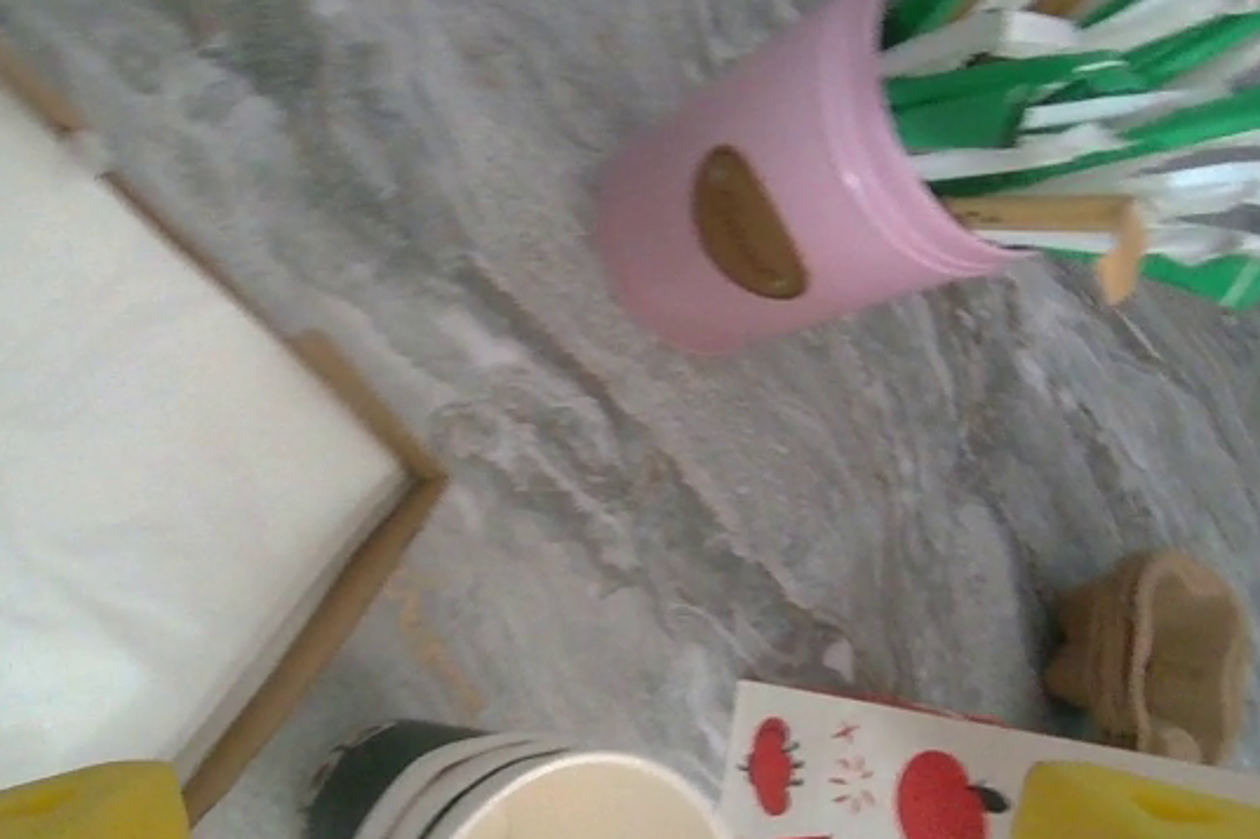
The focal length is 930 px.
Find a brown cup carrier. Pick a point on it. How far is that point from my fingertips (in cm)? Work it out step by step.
Where the fingertips would meet: pixel (598, 813), depth ≈ 9.3 cm
Brown cup carrier: pixel (1171, 652), depth ≈ 51.1 cm
Ahead = object depth - fingertip depth = 51.1 - 9.3 = 41.8 cm
Right of the fingertips ≈ 32.7 cm
Down from the fingertips ≈ 6.9 cm
Distance = √(ahead² + right² + down²) = √(41.8² + 32.7² + 6.9²) = 53.5 cm
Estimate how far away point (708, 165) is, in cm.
31.9
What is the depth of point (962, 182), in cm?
26.2
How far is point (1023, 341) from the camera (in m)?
0.526
